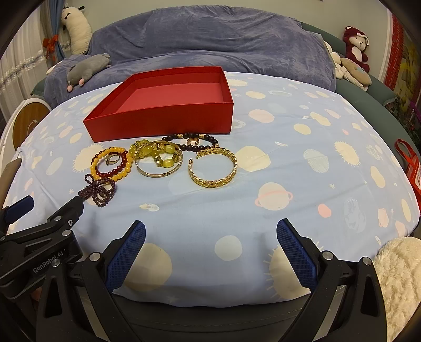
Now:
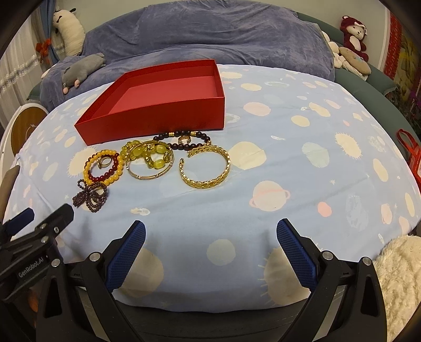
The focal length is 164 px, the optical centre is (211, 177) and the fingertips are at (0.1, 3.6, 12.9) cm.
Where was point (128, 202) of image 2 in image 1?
[136, 198]
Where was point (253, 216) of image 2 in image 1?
[258, 215]
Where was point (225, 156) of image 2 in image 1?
[232, 158]
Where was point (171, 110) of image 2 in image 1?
[181, 112]
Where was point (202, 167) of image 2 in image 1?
[210, 168]
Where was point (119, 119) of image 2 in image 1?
[127, 118]
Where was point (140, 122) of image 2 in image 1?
[148, 122]
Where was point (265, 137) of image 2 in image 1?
[269, 143]
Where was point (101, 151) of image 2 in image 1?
[109, 148]
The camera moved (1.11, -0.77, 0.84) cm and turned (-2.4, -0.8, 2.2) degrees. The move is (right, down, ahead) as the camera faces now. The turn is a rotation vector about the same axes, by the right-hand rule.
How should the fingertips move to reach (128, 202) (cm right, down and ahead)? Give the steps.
In image 1: (136, 198)
Lens distortion: too large to triangulate
Depth ≈ 15.9 cm
Right of the camera ≈ -9.0 cm
Down from the camera ≈ 2.8 cm
Offset = (right, down, depth) − fingertips = (-9.0, 2.8, 15.9) − (0.1, 3.6, 12.9) = (-9.1, -0.8, 3.0) cm
Would the fingertips close on that exact spot? no
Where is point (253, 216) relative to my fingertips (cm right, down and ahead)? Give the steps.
In image 1: (258, 215)
Lens distortion: small
Without the rotation = (258, 215) rotated by (2.4, 0.8, -2.2) degrees = (261, 206)
Disparity in y = 206 − 216 = -10 px
Pixels from centre = 206 − 177 = 29 px
Depth = (focal length × move down − pixels from centre × move ahead) ÷ disparity = (164 × (-0.77) − 29 × 0.84) ÷ (-10) = (-126.28 − 24.36) ÷ (-10) = -150.64 ÷ (-10) = 15.1 cm
Right of the camera ≈ 4.0 cm
Down from the camera ≈ 3.8 cm
Offset = (right, down, depth) − fingertips = (4.0, 3.8, 15.1) − (0.1, 3.6, 12.9) = (3.9, 0.2, 2.2) cm
Would the fingertips close on that exact spot? no
